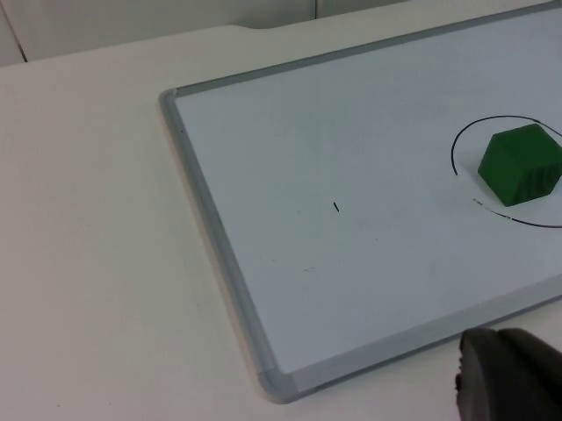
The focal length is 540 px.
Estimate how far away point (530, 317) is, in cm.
43.1
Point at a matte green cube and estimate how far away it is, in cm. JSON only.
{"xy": [520, 168], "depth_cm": 47.2}
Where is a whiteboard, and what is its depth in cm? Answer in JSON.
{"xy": [362, 253], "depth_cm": 47.1}
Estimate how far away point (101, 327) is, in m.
0.429
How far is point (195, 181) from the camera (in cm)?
53.2
